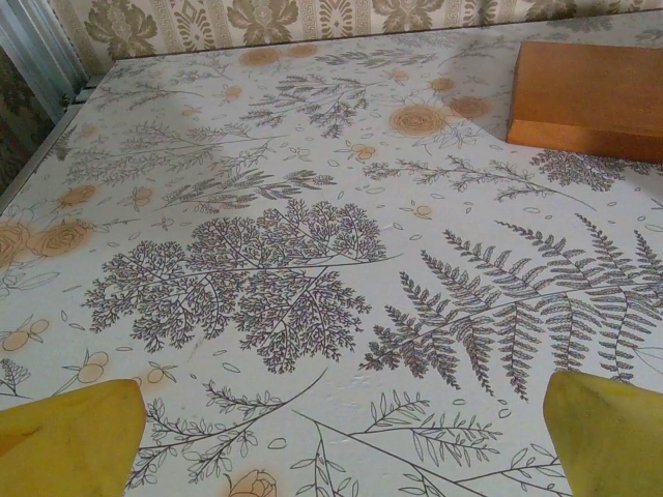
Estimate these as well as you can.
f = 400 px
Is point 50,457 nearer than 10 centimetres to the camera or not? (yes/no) yes
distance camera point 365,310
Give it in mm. roughly 189 millimetres
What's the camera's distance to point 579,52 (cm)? roughly 30.0 centimetres
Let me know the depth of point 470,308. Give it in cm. roughly 18.5 centimetres
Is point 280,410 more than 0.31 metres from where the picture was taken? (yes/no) no
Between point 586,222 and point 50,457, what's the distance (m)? roughly 0.239 metres
